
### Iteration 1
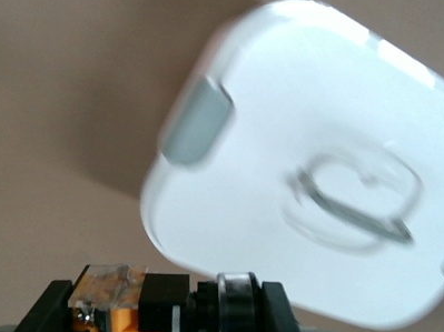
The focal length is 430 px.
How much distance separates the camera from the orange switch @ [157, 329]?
The orange switch @ [157, 329] sits about 13.7 cm away.
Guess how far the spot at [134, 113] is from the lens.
Depth: 45.9 cm.
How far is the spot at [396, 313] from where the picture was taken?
Maybe 45.3 cm.

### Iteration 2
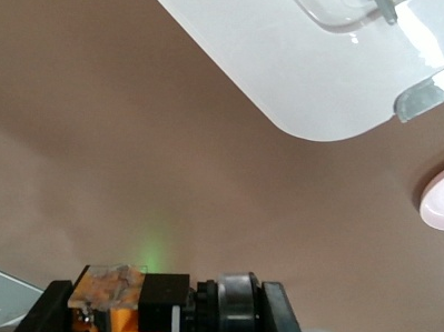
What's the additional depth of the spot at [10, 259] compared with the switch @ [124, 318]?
Something like 62.1 cm.
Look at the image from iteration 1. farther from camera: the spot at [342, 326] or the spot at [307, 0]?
That would be the spot at [342, 326].
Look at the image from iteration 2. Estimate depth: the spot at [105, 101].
About 51.9 cm from the camera.
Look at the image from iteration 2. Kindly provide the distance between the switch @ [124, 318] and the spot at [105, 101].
roughly 41.8 cm
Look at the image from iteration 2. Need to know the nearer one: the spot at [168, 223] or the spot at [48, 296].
The spot at [48, 296] is nearer.
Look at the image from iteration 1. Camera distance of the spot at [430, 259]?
About 42.9 cm from the camera.
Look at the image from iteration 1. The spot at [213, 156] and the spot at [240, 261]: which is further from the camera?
My answer is the spot at [240, 261].
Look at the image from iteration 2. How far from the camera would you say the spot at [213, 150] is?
It's 59.6 cm away.
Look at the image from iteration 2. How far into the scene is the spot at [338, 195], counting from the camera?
I'd estimate 69.3 cm.
